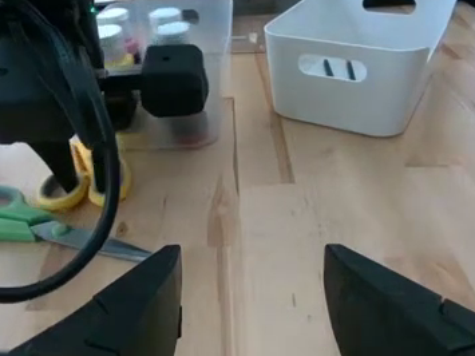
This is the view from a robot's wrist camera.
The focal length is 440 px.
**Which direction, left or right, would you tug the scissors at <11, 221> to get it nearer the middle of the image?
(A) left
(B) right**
B

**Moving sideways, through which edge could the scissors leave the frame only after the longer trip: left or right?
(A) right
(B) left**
A

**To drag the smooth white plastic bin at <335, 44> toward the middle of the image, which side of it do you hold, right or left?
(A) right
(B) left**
B

